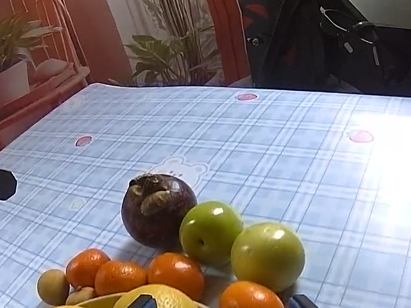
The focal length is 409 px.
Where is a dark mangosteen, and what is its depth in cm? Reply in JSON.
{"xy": [159, 212], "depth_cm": 27.3}
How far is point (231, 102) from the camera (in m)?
0.485
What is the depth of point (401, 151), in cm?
33.3
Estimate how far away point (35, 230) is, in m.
0.377
